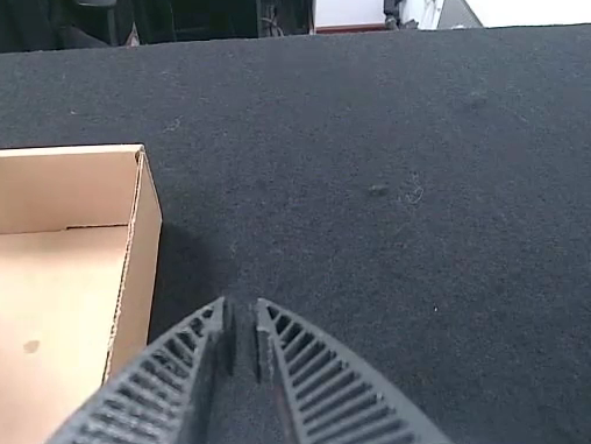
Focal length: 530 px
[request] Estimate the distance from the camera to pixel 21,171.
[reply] Roughly 22.4 cm from the viewpoint.
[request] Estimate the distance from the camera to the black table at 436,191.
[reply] Roughly 27.3 cm from the viewpoint.
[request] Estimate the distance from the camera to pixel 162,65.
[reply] Roughly 34.4 cm from the viewpoint.
